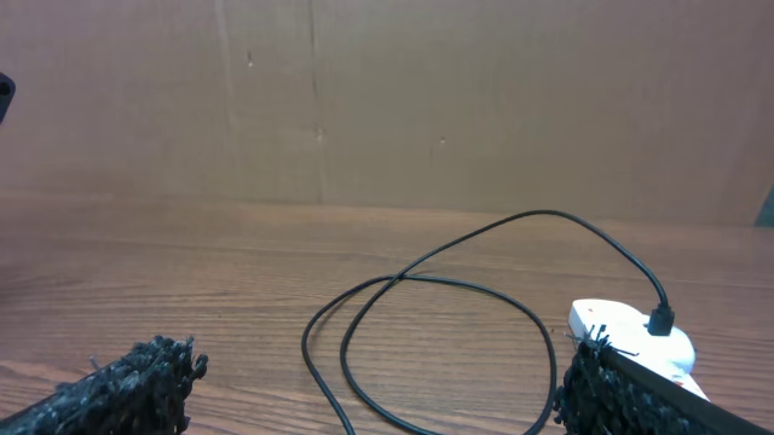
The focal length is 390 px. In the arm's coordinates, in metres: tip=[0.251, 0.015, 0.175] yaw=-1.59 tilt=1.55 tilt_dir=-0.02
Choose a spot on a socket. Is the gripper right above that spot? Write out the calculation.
Socket: pixel (629, 334)
Spot straight below the gripper: below the image
Gap right in the image ≈ 0.182 m
Gap up in the image ≈ 0.156 m
Image right, in the arm's axes = (cos(yaw), sin(yaw)) = (cos(-1.59), sin(-1.59)) = (-0.019, -1.000)
Image up, in the arm's axes = (-sin(yaw), cos(yaw)) = (1.000, -0.019)
Move = gap right × image right + gap up × image up = 0.182 × (-0.019, -1.000) + 0.156 × (1.000, -0.019) = (0.153, -0.185) m
New position = tip + move = (0.251, 0.015) + (0.153, -0.185) = (0.404, -0.170) m
Length of the move = √(0.153² + (-0.185)²) = 0.240 m
Lined up (within 0.02 m)? 0.240 ≥ 0.02, so no
